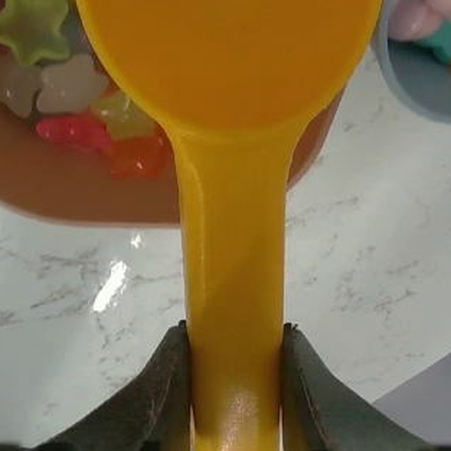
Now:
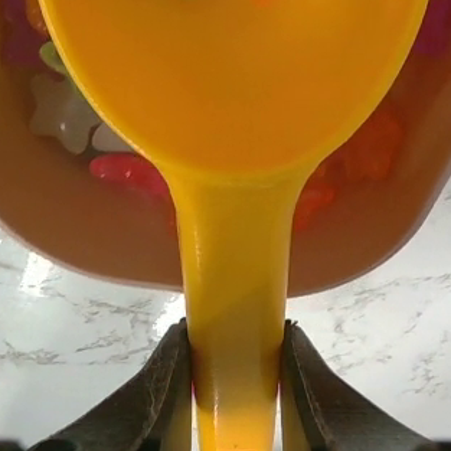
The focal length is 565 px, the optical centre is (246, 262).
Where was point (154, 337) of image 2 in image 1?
[105, 286]
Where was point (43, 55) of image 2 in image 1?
out of view
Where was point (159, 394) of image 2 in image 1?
on the gripper
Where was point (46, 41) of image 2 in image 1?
out of view
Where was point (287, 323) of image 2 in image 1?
on the gripper
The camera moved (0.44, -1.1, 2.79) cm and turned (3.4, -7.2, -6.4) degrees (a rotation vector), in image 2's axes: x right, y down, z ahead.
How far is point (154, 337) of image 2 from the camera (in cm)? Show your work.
In image 1: (105, 286)
Lens distortion: small
Without the rotation = (105, 286) rotated by (-3.4, 7.2, 6.4) degrees = (174, 307)
Shift in y = 307 - 337 = -30 px
Pixels from centre = 307 - 262 = 45 px
Depth = (focal length * move down - pixels from centre * move ahead) / shift = (565 * (-1.1) - 45 * 2.79) / (-30) = (-621.5 - 125.55) / (-30) = -747.05 / (-30) = 24.9 cm
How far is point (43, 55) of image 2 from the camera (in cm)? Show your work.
In image 1: out of view, so can't triangulate
Depth by eye ≈ 12.5 cm
